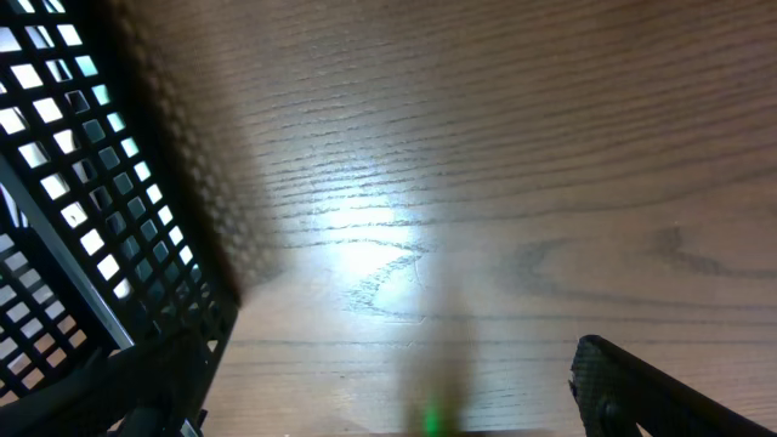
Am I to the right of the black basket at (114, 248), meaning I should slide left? yes
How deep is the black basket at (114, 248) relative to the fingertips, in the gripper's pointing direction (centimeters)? about 6.9 cm
